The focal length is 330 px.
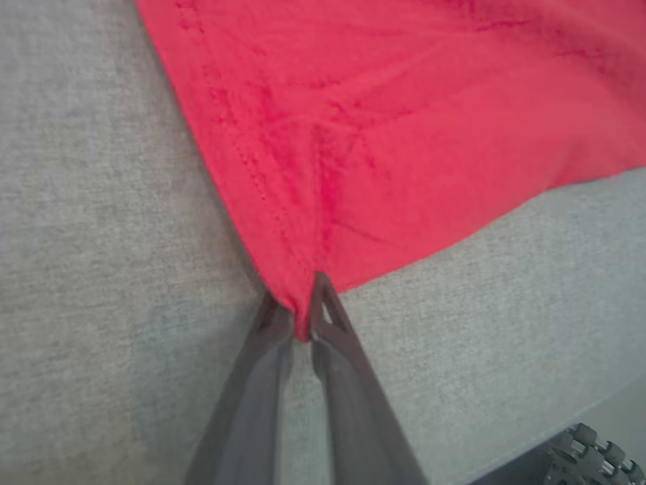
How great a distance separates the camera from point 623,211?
0.160 meters

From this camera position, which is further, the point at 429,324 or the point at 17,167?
the point at 429,324

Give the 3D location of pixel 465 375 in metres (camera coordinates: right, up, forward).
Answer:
(0.049, -0.046, 0.117)

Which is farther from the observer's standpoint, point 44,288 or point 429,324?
point 429,324

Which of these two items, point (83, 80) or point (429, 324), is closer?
point (83, 80)

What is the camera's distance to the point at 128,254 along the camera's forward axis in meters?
0.079

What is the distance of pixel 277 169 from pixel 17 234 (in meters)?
0.064

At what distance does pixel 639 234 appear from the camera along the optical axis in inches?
6.47

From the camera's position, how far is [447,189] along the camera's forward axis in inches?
4.51

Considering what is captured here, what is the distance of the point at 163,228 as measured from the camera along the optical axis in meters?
0.083

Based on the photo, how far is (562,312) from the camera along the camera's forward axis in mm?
138

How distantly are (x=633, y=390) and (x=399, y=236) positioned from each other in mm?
149

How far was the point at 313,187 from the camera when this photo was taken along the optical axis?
96 mm

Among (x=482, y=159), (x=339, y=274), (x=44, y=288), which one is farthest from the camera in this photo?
(x=482, y=159)

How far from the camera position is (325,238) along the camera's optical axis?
0.097m

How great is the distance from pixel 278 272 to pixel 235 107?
0.047 m

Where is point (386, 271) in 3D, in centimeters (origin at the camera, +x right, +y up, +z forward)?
(2.0, -0.9, 10.5)

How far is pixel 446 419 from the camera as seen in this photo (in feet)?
0.375

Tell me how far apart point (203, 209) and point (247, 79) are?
1.55 inches

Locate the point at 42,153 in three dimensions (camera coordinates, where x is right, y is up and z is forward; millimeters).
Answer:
(-68, 22, 75)

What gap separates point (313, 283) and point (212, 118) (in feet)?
0.171

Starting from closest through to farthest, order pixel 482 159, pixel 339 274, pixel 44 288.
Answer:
1. pixel 44 288
2. pixel 339 274
3. pixel 482 159

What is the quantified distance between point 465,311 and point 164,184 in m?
0.104
